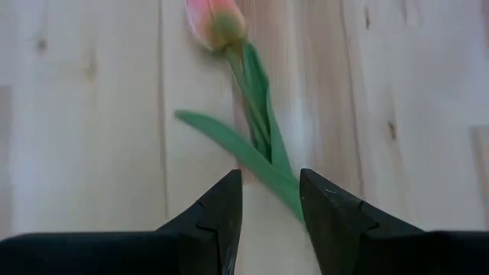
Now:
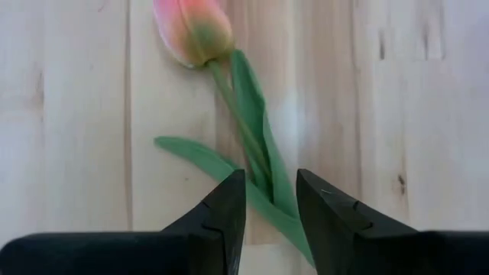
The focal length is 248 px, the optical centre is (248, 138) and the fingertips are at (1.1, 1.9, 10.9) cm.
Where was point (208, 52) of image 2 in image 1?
[227, 38]
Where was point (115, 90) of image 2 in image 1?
[151, 70]
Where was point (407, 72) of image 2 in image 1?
[390, 37]
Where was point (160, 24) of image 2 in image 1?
[190, 13]
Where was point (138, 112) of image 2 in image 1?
[169, 90]
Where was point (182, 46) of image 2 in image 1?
[206, 32]
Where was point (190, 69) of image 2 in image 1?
[211, 51]
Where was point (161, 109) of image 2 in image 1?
[186, 87]
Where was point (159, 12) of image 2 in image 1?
[190, 2]
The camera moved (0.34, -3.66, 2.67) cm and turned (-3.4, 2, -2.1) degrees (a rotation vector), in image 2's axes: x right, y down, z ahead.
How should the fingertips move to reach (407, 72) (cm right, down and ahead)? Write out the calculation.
Same point in image 1: (390, 37)
Lens distortion: small
Without the rotation = (390, 37) rotated by (3.4, -2, 2.1) degrees = (386, 27)
Disparity in y = 27 - 72 = -45 px
Pixels from centre = 27 - 138 = -111 px
Depth = (focal length * move down - pixels from centre * move ahead) / disparity = (248 * (-3.66) - (-111) * 2.67) / (-45) = (-907.68 - (-296.37)) / (-45) = -611.31 / (-45) = 13.6 cm
Right of the camera ≈ 8.9 cm
Down from the camera ≈ -3.7 cm
Offset = (right, down, depth) - fingertips = (8.9, -3.7, 13.6) - (1.1, 1.9, 10.9) = (7.8, -5.6, 2.7) cm
If I closed now, would that point be between the fingertips? no
